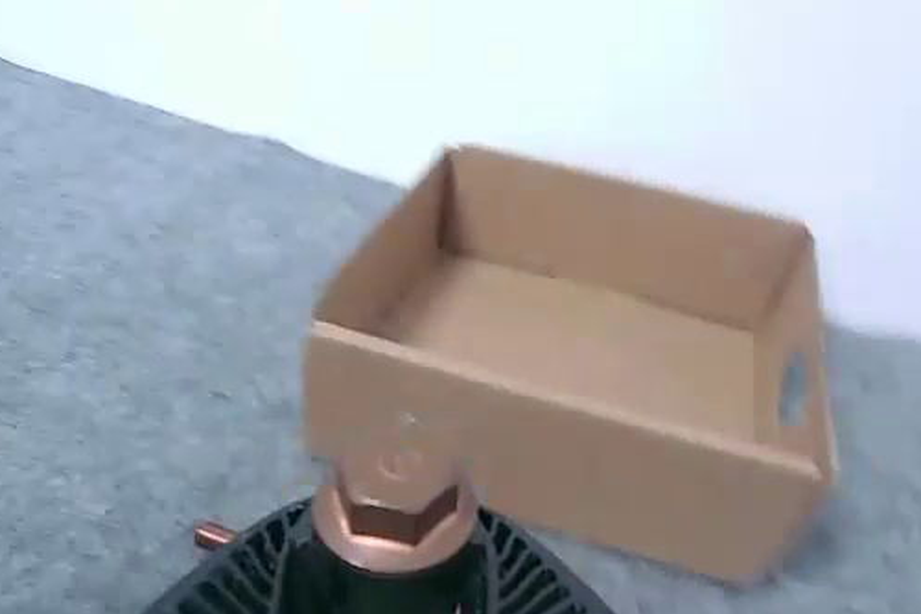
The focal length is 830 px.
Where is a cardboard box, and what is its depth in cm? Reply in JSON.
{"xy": [606, 330], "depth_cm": 43.4}
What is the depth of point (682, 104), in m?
0.447
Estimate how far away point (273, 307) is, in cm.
42.3
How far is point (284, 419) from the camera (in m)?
0.363
